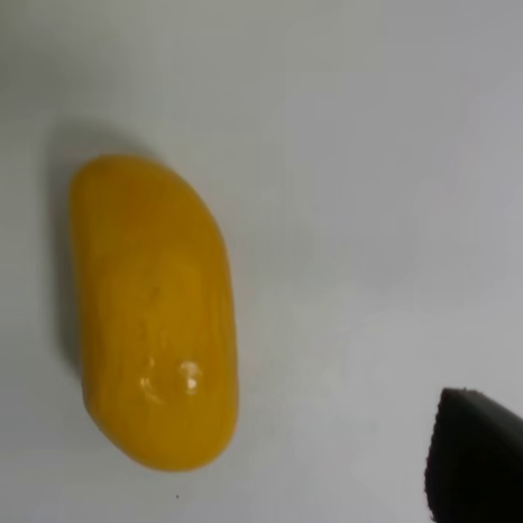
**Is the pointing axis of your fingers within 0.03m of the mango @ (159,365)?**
no

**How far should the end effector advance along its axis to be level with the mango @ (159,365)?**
10.6cm

